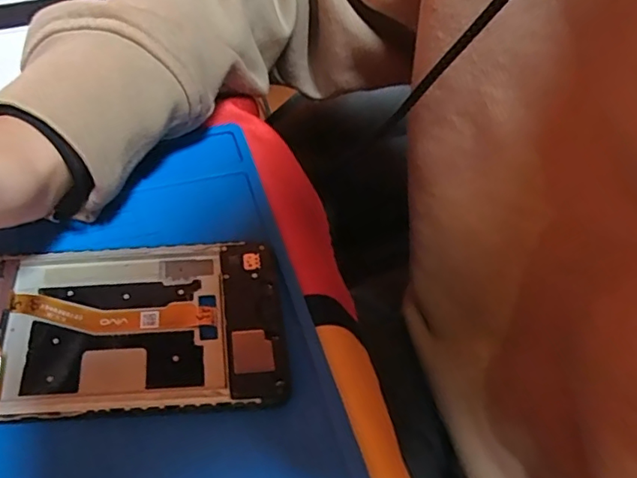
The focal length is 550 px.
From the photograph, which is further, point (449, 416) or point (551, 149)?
point (449, 416)

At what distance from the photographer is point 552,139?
0.305 m

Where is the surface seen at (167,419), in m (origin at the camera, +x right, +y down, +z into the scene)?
(-0.053, 0.063, 0.185)

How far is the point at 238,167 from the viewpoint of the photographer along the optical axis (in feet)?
0.868

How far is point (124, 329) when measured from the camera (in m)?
0.202

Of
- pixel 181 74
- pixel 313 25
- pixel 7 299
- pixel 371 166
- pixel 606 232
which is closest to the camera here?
pixel 7 299

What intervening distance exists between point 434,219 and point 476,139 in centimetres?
5.7

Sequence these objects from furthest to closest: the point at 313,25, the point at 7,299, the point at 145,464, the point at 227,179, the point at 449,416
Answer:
the point at 449,416, the point at 313,25, the point at 227,179, the point at 7,299, the point at 145,464

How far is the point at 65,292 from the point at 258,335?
0.263 feet

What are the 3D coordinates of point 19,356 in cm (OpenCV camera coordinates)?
(-11.2, 4.4, 18.8)

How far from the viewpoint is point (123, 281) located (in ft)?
0.705

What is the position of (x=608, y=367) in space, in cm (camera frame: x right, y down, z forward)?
(13.4, 6.2, 29.8)

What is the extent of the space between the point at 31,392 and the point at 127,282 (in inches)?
2.19

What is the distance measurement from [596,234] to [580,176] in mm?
29

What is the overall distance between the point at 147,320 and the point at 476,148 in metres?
0.212

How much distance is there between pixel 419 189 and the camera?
0.360 m

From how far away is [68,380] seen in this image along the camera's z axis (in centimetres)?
18.6

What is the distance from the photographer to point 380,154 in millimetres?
591

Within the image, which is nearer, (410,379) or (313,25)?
(313,25)

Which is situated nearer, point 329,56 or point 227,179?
point 227,179

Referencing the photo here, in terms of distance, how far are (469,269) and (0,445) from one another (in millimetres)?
279

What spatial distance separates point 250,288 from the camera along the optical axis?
217 mm

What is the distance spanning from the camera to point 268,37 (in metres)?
0.324
